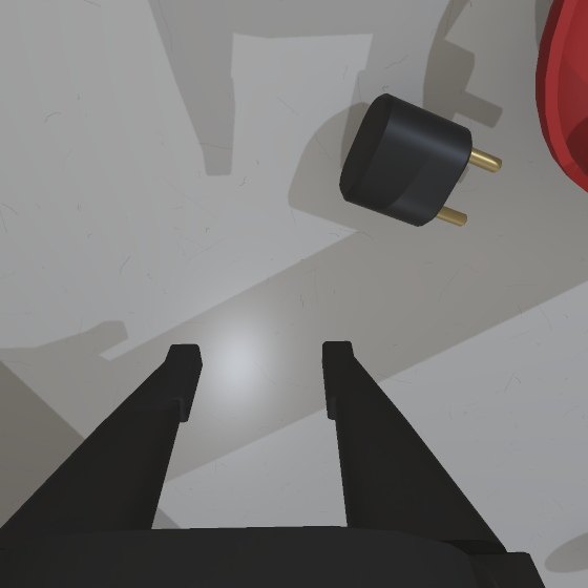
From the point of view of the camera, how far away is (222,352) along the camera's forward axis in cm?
17.6

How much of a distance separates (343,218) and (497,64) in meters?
0.07

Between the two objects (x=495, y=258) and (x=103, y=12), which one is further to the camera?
(x=495, y=258)

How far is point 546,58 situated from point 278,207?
85 millimetres

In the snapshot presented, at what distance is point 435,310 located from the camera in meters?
0.17

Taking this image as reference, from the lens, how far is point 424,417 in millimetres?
203

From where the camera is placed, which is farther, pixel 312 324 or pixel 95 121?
pixel 312 324

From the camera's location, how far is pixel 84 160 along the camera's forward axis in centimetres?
13.0

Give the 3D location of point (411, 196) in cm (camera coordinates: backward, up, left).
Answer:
(-11.5, 2.8, -3.4)

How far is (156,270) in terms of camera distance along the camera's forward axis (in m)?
0.15

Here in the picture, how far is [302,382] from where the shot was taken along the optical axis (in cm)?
18.7

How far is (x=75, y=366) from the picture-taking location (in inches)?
7.00

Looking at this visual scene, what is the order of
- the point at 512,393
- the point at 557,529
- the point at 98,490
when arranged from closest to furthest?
the point at 98,490, the point at 512,393, the point at 557,529

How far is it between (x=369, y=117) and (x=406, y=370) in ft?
0.38

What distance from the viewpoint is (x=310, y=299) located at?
0.16 m

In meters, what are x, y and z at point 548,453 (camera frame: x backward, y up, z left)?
(-0.222, -0.089, -0.143)

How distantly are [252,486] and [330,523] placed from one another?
0.06 metres
